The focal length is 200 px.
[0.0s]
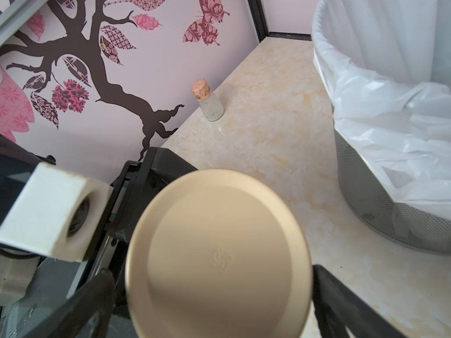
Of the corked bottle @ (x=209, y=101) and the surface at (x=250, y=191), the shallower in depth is the surface at (x=250, y=191).
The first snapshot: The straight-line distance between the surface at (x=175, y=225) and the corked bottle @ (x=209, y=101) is 0.527 meters.
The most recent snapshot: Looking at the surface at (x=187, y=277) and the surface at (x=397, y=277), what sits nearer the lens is the surface at (x=187, y=277).
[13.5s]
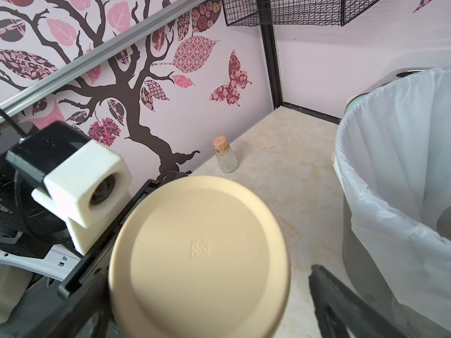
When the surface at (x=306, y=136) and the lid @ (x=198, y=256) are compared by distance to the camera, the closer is the lid @ (x=198, y=256).
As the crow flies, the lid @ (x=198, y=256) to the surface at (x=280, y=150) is 0.630 meters.
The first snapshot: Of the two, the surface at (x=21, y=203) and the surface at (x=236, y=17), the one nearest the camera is the surface at (x=21, y=203).
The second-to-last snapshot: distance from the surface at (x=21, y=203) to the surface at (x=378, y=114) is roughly 0.189 meters
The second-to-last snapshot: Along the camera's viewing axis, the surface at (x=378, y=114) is 0.132 meters out.
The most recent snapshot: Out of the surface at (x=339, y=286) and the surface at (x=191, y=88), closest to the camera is the surface at (x=339, y=286).
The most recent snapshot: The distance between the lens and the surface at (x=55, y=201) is 0.099 meters.
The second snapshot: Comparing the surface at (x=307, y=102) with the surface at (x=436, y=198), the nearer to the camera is the surface at (x=436, y=198).
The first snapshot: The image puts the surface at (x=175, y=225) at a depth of 0.095 meters.
